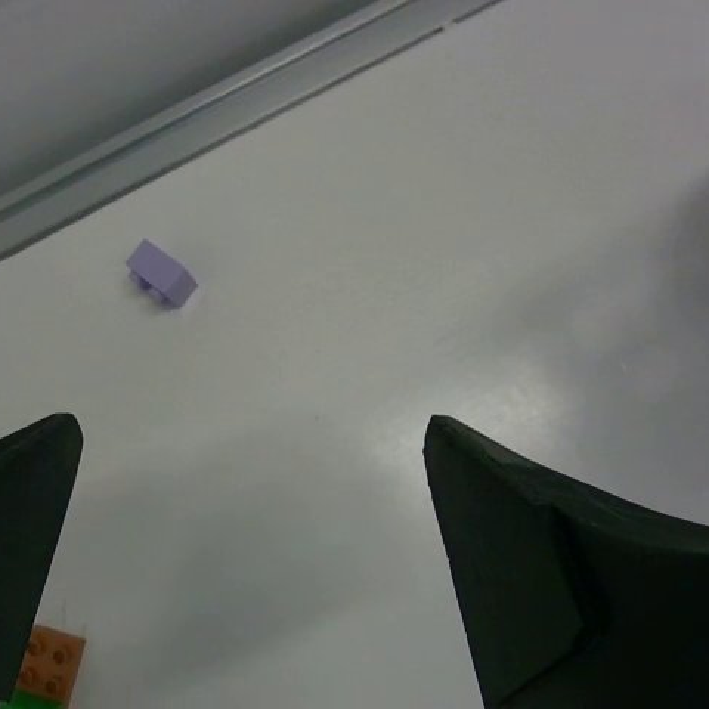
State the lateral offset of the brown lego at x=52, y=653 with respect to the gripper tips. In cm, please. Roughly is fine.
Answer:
left 11 centimeters
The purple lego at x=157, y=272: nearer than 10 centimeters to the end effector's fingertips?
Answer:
no
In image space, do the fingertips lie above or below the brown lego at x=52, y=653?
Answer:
above
